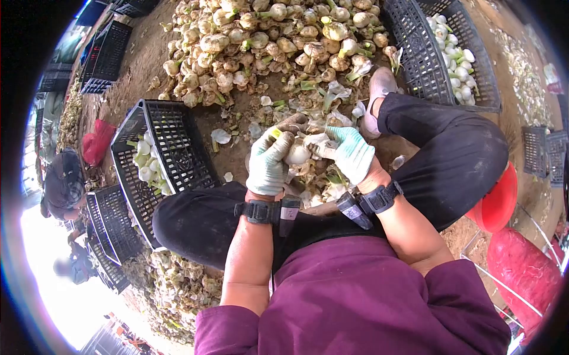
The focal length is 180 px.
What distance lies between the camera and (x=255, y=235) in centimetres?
27.6

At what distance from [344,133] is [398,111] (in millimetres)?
230

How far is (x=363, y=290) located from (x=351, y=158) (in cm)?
17.3

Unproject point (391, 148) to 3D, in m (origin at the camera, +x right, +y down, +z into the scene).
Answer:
(0.307, -0.117, 0.560)

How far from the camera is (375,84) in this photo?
1.496ft

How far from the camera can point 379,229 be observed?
11.03 inches

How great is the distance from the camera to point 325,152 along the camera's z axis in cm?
26.4

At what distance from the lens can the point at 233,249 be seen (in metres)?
0.279

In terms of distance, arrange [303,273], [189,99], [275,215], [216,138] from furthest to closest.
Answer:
[216,138] > [189,99] > [275,215] > [303,273]

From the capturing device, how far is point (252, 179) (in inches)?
10.77

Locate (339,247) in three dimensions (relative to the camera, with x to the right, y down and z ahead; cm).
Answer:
(5.9, 10.1, 26.8)

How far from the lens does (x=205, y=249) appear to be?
0.285m

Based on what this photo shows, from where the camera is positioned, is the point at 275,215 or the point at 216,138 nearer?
the point at 275,215

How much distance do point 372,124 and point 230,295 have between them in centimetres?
52.2

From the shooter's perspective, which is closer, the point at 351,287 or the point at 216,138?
the point at 351,287

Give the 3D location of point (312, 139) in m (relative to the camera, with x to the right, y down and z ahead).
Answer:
(0.016, -0.063, 0.259)

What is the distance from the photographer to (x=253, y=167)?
0.893ft

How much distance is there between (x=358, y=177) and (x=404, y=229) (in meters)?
0.107

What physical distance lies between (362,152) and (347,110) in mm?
348

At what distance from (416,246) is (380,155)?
15.99 inches

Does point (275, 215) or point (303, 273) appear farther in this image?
point (275, 215)

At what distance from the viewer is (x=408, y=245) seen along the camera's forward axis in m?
0.230

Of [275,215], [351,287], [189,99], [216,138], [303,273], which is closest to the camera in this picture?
[351,287]
